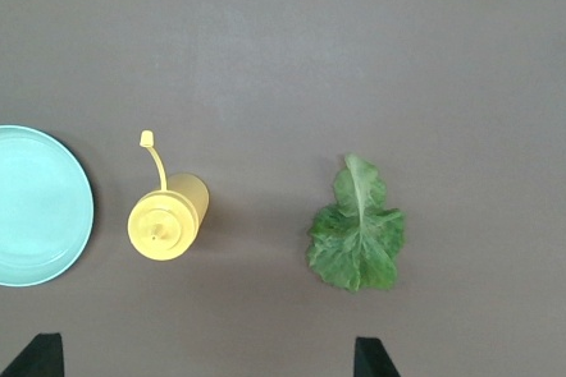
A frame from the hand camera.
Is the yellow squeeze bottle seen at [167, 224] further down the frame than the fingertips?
no

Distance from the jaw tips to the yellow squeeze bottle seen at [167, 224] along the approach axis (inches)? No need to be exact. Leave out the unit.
11

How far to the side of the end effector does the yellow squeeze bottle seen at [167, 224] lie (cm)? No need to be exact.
left by 6

